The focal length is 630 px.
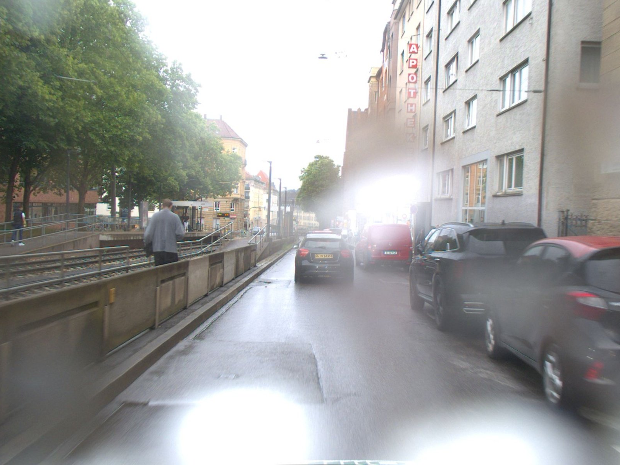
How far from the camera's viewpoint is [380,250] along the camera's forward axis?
24.5 meters

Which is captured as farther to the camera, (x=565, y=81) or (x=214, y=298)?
(x=565, y=81)

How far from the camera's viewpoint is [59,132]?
120ft

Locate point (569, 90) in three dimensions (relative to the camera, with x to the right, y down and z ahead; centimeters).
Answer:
(710, -372, 1696)

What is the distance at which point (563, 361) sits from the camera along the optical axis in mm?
4957

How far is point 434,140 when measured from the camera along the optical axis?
34915mm

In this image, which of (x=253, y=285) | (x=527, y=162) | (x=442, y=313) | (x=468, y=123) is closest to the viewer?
(x=442, y=313)

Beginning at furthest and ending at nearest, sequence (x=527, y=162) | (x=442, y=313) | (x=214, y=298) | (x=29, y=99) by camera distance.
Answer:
1. (x=29, y=99)
2. (x=527, y=162)
3. (x=214, y=298)
4. (x=442, y=313)

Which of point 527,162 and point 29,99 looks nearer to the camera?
point 527,162

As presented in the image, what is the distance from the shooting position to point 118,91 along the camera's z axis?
129 feet

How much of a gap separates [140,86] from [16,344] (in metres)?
39.2

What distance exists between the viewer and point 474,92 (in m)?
26.6

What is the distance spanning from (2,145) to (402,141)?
26.4 meters

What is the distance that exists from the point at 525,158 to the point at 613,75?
5638 mm

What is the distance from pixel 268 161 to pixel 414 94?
438 inches

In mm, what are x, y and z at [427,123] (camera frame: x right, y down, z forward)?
(6835, -6054, 36206)

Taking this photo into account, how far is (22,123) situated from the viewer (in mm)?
35678

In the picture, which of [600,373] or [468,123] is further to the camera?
[468,123]

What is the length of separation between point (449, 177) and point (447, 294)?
23.3m

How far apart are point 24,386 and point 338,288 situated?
13.7 meters

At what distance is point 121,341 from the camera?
22.7 feet

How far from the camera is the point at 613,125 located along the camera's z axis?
45.7 ft

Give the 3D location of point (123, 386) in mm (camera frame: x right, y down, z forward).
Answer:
(-1773, 1392, 5988)
